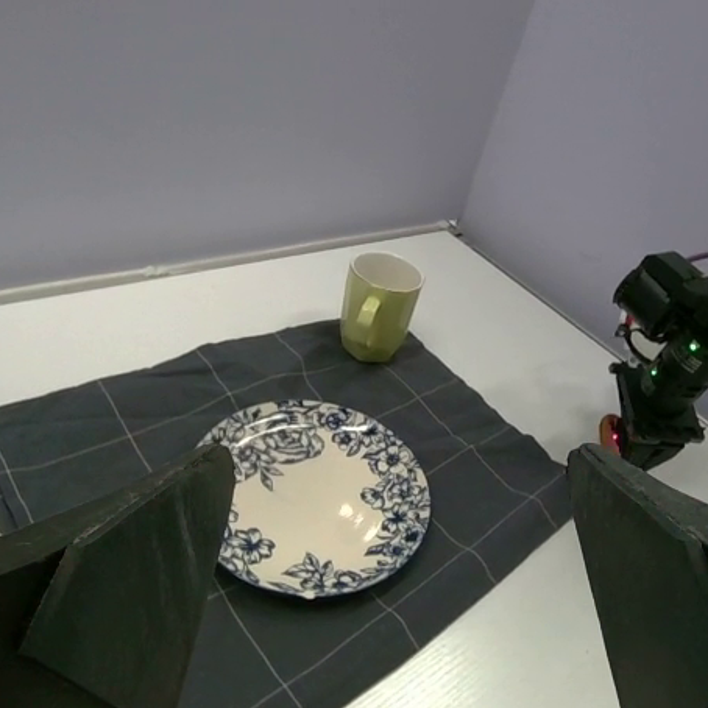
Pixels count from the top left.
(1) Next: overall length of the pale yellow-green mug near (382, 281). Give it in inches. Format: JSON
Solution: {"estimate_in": 4.9}
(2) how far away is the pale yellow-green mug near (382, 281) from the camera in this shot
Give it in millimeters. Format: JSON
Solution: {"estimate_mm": 691}
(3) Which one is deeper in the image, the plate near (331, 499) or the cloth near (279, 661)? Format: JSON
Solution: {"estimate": "plate"}
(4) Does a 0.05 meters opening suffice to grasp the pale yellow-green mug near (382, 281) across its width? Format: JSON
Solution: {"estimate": false}
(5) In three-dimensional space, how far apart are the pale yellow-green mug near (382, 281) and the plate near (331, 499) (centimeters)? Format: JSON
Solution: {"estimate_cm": 26.6}
